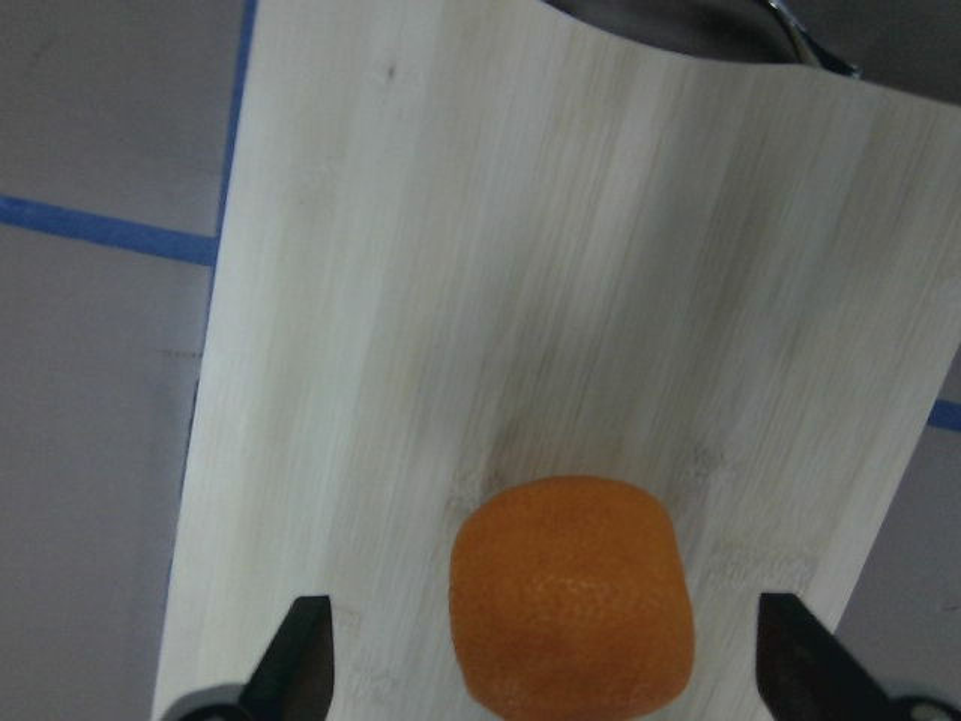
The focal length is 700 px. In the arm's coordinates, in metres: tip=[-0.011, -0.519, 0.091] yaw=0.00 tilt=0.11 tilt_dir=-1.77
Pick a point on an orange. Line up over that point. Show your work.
Orange: at (571, 594)
Where the gripper would land: (533, 549)
Offset right in the image ≈ 0.009 m
Offset up in the image ≈ -0.007 m
Image right, in the arm's axes = (cos(yaw), sin(yaw)) = (cos(0.00), sin(0.00)) = (1.000, 0.000)
Image up, in the arm's axes = (-sin(yaw), cos(yaw)) = (0.000, 1.000)
Move = offset right × image right + offset up × image up = 0.009 × (1.000, 0.000) + (-0.007) × (0.000, 1.000) = (0.009, -0.007) m
New position = tip + move = (-0.011, -0.519) + (0.009, -0.007) = (-0.002, -0.526) m
Distance to move = √(0.009² + (-0.007)²) = 0.011 m
Lined up before the move (within 0.02 m)? 0.011 < 0.02, so yes
